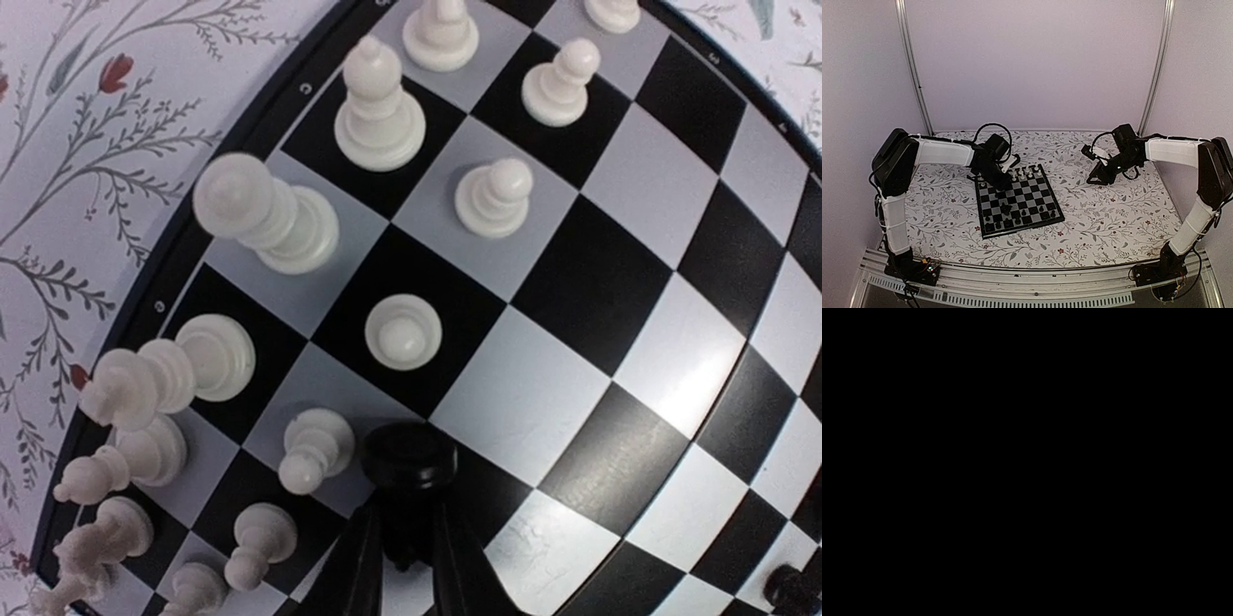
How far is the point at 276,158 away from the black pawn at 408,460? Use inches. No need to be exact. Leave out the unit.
3
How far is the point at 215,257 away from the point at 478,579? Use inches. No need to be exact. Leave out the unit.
3
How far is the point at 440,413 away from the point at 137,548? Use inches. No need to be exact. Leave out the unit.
4
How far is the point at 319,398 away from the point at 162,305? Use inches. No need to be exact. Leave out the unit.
2
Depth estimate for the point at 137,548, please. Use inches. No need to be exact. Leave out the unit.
4
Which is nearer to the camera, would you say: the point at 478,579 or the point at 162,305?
point at 478,579
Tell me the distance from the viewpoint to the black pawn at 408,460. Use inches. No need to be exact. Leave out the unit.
3
